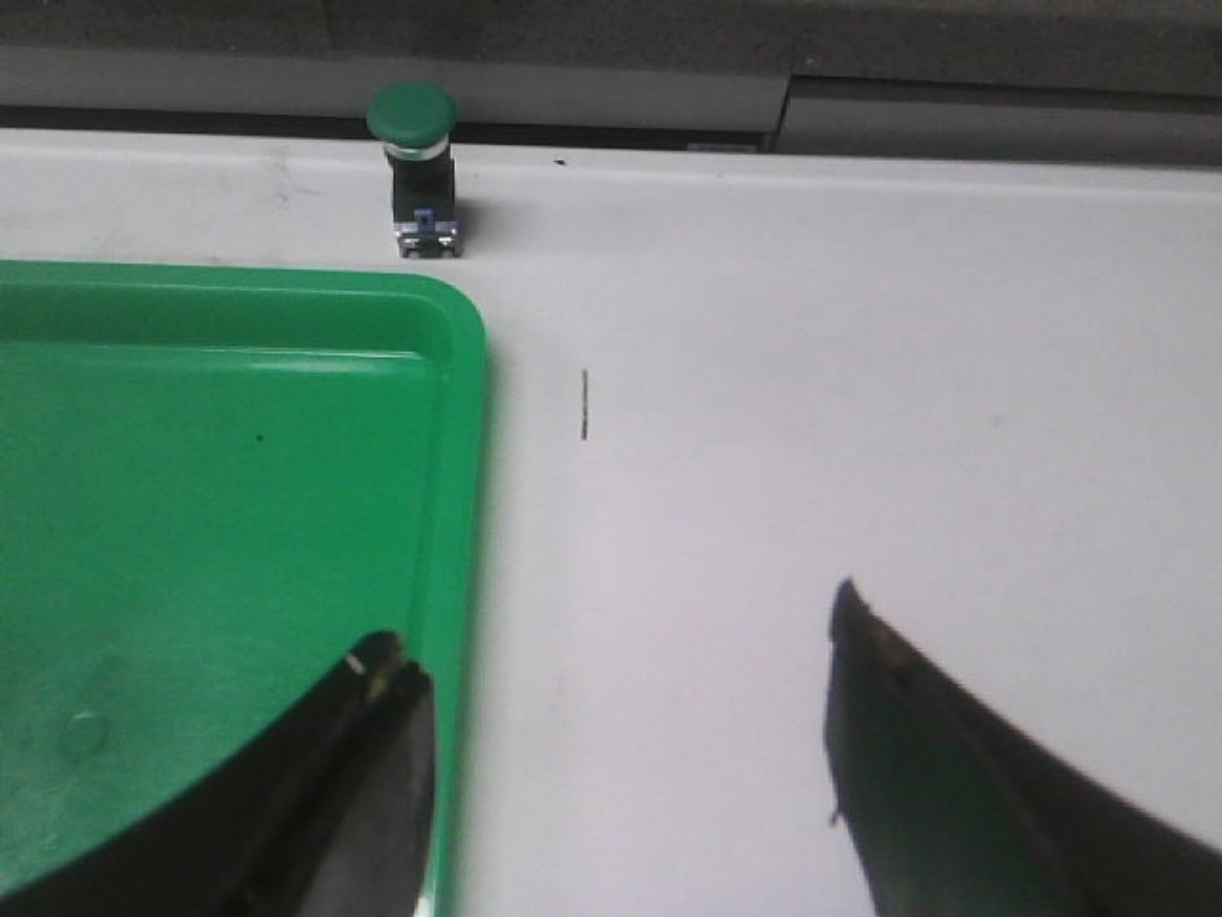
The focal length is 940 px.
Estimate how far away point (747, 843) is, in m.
0.32
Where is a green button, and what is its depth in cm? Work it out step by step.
Location: (415, 165)
Opposite edges: (410, 82), (415, 252)
Apparent size = √((415 − 410)² + (252 − 82)²) = 170 px
True size ≈ 7.7 cm
Depth = focal length × true size / apparent size = 940 × 7.7 / 170 = 42.6 cm
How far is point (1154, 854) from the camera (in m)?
0.07
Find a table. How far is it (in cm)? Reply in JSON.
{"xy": [860, 383], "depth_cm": 43.5}
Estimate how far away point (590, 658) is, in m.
0.35
